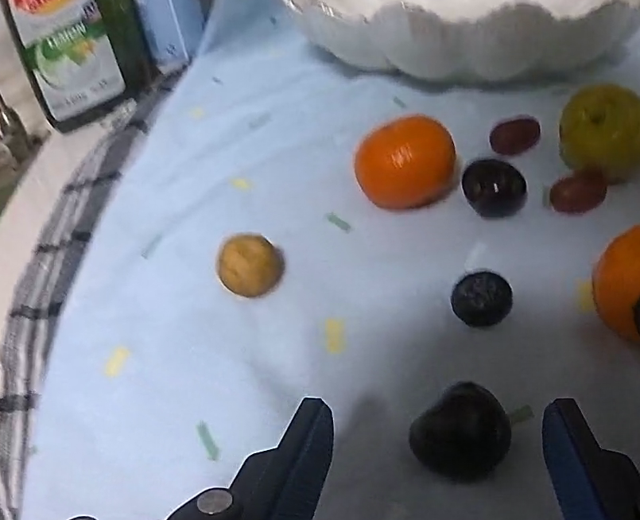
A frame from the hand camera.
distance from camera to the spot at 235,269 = 193 millimetres
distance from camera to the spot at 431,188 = 205 millimetres
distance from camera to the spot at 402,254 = 199 millimetres
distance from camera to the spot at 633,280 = 132 millimetres
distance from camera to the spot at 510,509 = 117 millimetres
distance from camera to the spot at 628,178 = 196 millimetres
